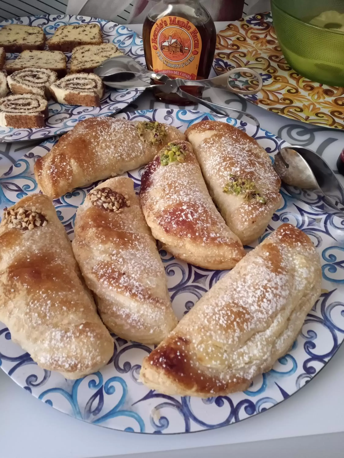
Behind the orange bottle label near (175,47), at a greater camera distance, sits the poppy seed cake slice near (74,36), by 101 mm.
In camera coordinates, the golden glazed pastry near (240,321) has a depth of 399 mm.
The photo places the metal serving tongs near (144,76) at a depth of 591 mm.
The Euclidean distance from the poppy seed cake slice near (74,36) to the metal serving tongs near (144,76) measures 130 mm.
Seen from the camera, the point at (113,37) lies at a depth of 683 mm.
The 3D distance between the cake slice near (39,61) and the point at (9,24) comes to 98 mm.
